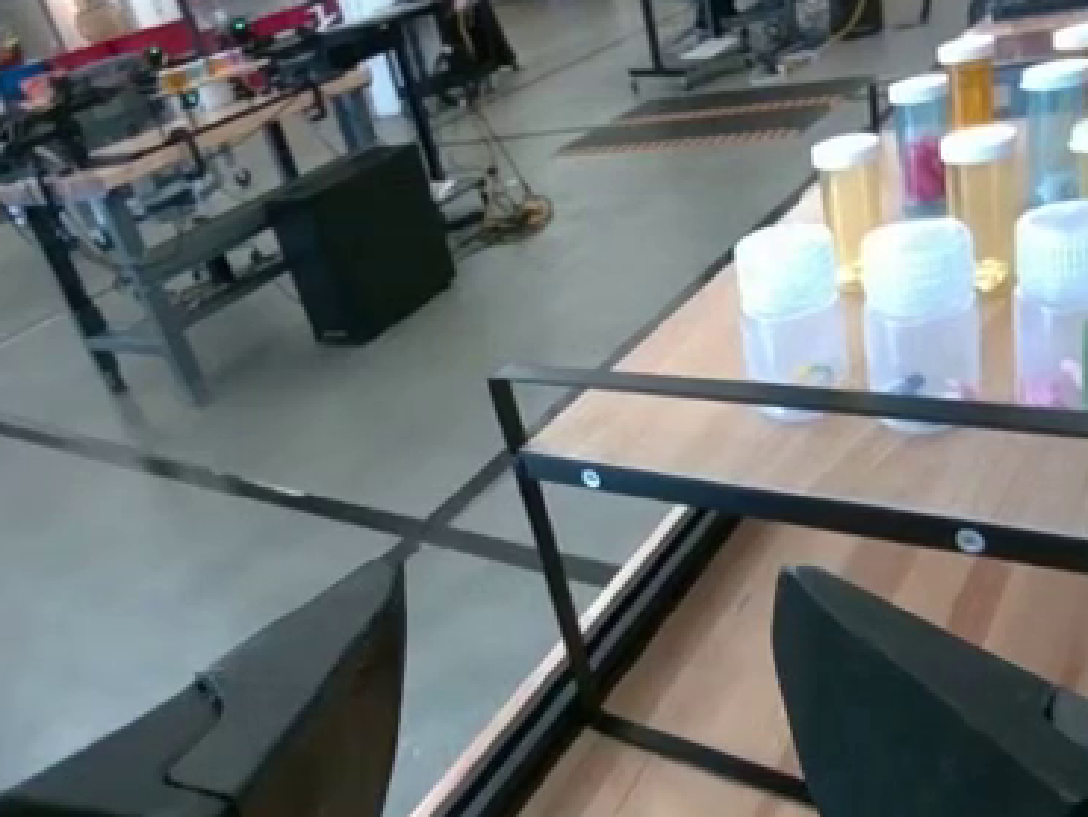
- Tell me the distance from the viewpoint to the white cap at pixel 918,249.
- ~28.3 cm
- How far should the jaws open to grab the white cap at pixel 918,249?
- ~3.2 cm
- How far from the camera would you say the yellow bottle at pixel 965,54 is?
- ~47.7 cm
